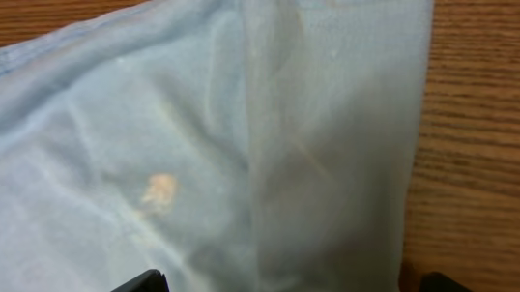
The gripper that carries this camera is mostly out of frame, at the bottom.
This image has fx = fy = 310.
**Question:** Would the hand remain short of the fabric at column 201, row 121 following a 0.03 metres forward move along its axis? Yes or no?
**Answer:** yes

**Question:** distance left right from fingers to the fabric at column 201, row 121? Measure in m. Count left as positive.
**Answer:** 0.040

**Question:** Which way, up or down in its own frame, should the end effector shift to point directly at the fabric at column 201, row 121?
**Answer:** up

